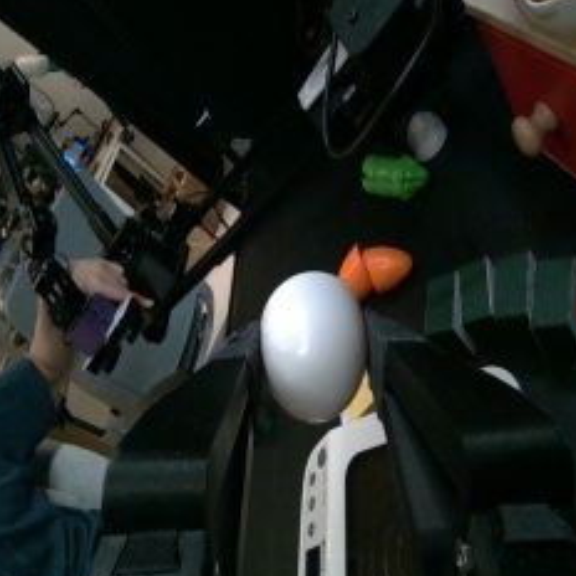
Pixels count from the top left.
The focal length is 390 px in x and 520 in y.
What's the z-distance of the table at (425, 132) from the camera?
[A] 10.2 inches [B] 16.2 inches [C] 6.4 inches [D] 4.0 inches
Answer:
B
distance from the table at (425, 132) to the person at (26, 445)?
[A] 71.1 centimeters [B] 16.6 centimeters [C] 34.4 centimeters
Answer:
A
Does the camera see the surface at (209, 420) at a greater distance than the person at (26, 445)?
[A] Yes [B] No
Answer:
B
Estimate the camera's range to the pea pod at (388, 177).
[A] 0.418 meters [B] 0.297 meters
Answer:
A
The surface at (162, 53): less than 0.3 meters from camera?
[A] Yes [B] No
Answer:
B
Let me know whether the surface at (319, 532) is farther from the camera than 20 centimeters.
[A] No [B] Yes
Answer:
B
